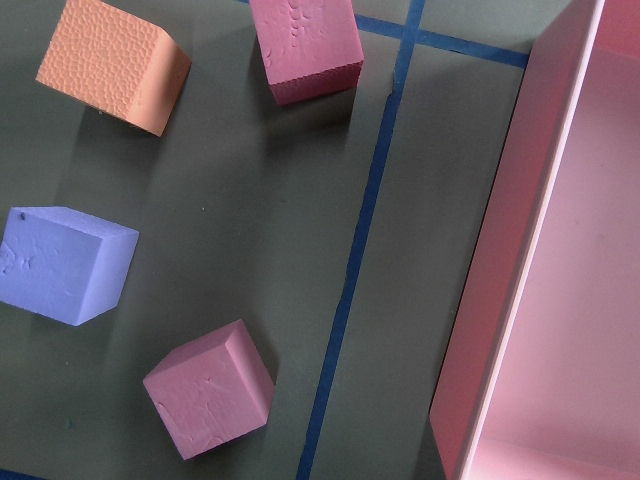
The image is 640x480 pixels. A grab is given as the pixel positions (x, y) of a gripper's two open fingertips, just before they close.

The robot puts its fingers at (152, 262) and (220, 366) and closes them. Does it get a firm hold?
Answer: No

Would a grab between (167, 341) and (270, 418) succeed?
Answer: Yes

